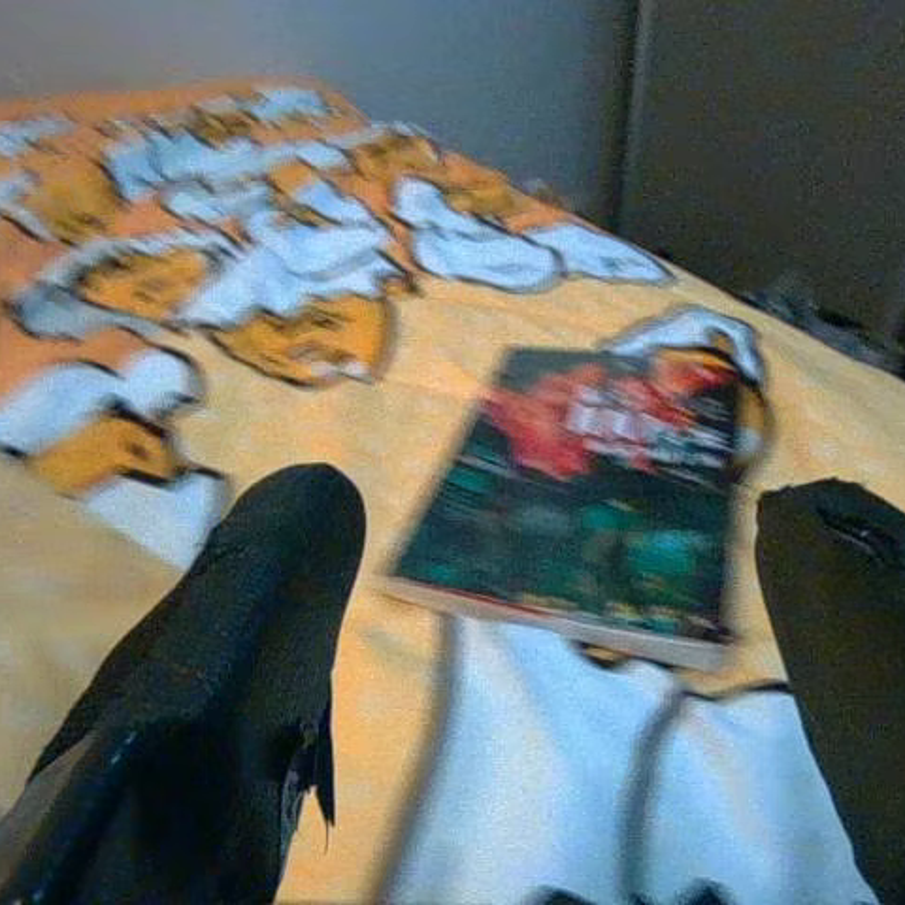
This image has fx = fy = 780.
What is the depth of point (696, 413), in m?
0.391
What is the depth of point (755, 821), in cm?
23.2
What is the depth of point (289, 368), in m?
0.445
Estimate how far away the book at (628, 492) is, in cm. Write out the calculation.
Real span ≈ 12.8 cm
Edges: (454, 455), (729, 514)
Span in pixels = sqrt((729 - 454)^2 + (514 - 455)^2) = 281 px
Depth = focal length * real span / span in pixels = 780 * 12.8 / 281 = 35.5 cm
